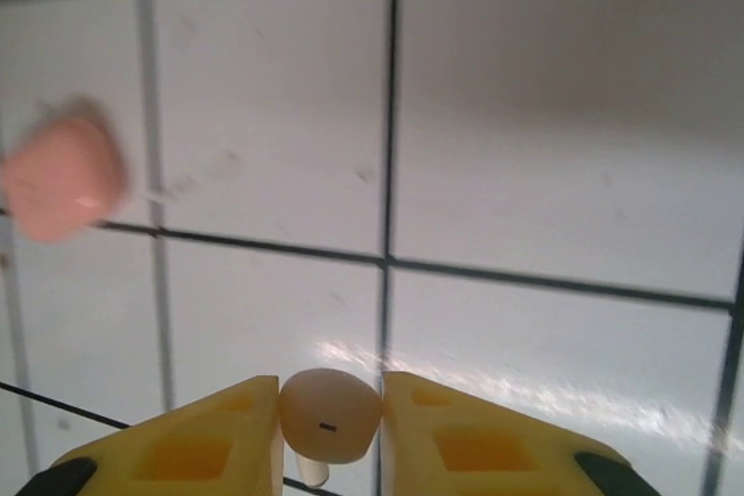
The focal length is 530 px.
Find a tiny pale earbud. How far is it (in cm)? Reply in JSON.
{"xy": [326, 411], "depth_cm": 8.4}
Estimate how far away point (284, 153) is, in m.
0.189
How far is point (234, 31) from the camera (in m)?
0.188
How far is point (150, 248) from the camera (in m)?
0.224
